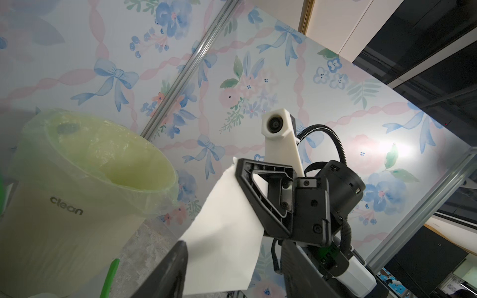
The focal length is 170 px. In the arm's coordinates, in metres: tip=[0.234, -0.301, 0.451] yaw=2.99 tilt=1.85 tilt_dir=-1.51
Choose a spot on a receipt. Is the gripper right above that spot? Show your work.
Receipt: pixel (227, 227)
Where the gripper would land: (208, 281)
Offset right in the image ≈ -0.005 m, ignoring height (the point only appears right of the landing spot because of the viewpoint)
Offset up in the image ≈ 0.018 m
Image right, in the arm's axes = (cos(yaw), sin(yaw)) = (cos(2.99), sin(2.99)) = (-0.989, 0.151)
Image up, in the arm's axes = (-sin(yaw), cos(yaw)) = (-0.151, -0.989)
Move = offset right × image right + offset up × image up = -0.005 × (-0.989, 0.151) + 0.018 × (-0.151, -0.989) = (0.002, -0.019) m
Target = tip + move = (0.234, -0.301) + (0.002, -0.019) = (0.236, -0.320) m
Distance to move = √(0.002² + (-0.019)²) = 0.019 m
Lined up (within 0.02 m)? 0.019 < 0.02, so yes
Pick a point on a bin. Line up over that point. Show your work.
Bin: pixel (77, 185)
Where the gripper would land: (208, 281)
Offset right in the image ≈ -0.183 m
Offset up in the image ≈ 0.161 m
Image right, in the arm's axes = (cos(yaw), sin(yaw)) = (cos(2.99), sin(2.99)) = (-0.989, 0.151)
Image up, in the arm's axes = (-sin(yaw), cos(yaw)) = (-0.151, -0.989)
Move = offset right × image right + offset up × image up = -0.183 × (-0.989, 0.151) + 0.161 × (-0.151, -0.989) = (0.157, -0.187) m
Target = tip + move = (0.234, -0.301) + (0.157, -0.187) = (0.391, -0.488) m
Distance to move = √(0.157² + (-0.187)²) = 0.244 m
Lined up already (within 0.02 m)? 0.244 ≥ 0.02, so no
